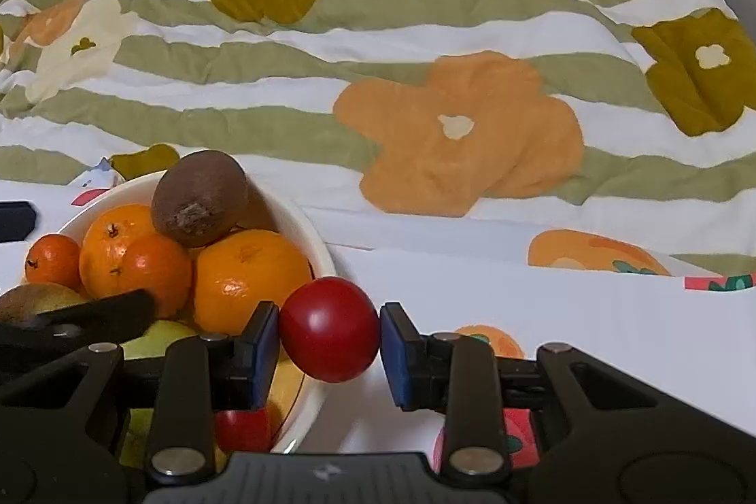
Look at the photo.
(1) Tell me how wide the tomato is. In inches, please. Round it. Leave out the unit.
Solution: 1
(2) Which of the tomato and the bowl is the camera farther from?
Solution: bowl
